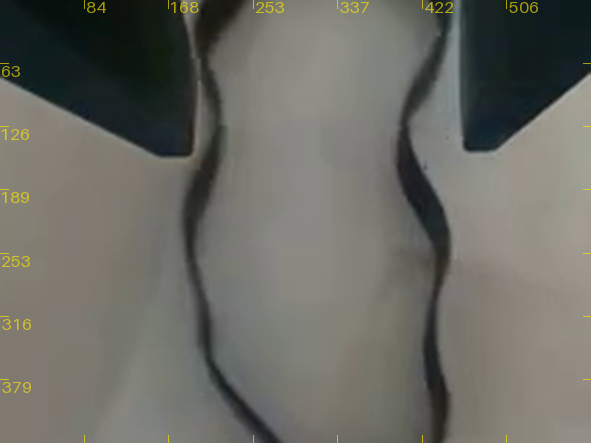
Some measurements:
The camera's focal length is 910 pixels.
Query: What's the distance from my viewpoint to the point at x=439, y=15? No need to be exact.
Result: about 23 centimeters
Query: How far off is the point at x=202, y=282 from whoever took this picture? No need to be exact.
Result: about 20 centimeters
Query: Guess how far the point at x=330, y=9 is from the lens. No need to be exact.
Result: about 23 centimeters
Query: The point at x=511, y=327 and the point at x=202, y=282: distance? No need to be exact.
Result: about 7 centimeters
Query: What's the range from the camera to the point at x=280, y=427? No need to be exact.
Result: about 19 centimeters
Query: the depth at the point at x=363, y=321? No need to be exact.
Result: about 20 centimeters
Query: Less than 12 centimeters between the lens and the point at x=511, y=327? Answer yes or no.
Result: no
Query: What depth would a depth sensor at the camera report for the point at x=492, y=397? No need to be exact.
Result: about 19 centimeters
